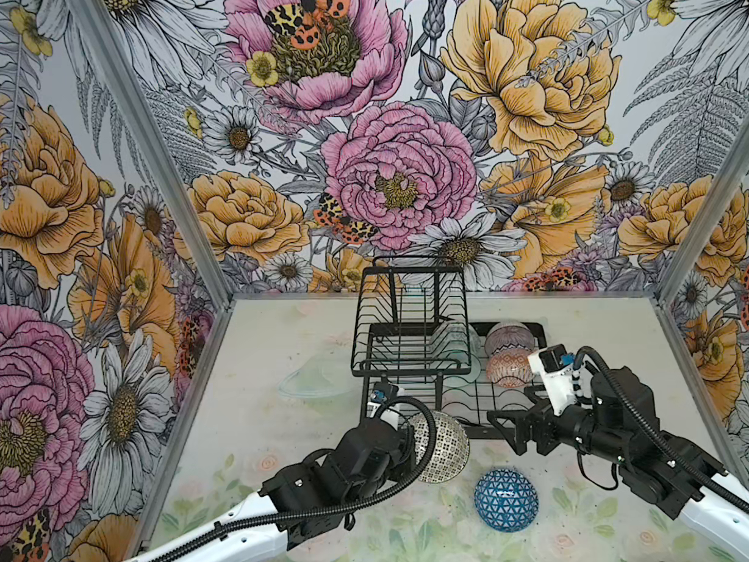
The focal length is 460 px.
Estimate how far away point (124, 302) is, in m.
0.870
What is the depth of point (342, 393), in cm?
105.2
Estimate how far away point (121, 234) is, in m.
0.863
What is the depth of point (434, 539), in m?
0.845
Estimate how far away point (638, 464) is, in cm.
54.6
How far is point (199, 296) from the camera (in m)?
1.165
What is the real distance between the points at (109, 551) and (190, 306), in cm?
54.2
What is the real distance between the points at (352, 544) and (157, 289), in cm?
65.9
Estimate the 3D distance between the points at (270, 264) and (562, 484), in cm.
87.6
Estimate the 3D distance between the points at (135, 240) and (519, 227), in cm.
82.4
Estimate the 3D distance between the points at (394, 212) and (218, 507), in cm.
72.3
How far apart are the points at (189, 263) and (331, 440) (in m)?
0.560
